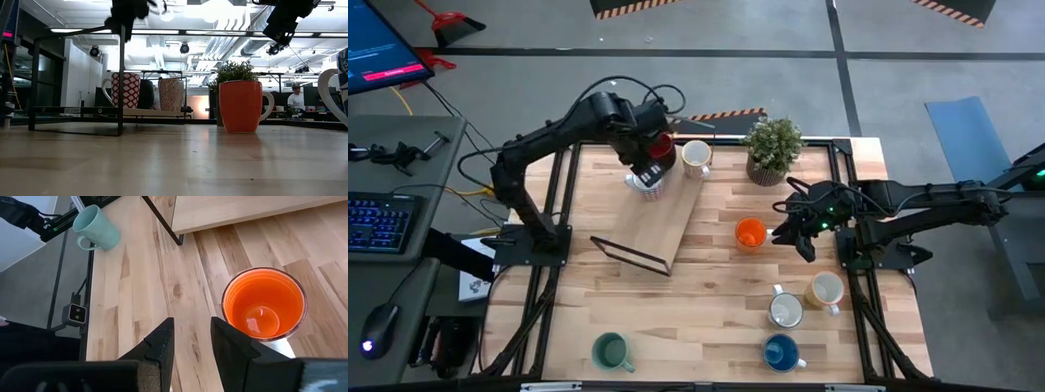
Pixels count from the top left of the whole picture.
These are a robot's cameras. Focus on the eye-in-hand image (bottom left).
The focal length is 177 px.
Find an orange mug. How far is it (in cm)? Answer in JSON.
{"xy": [263, 305], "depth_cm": 26.9}
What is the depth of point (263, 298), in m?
0.253
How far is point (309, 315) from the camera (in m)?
0.261
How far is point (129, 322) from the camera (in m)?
0.395
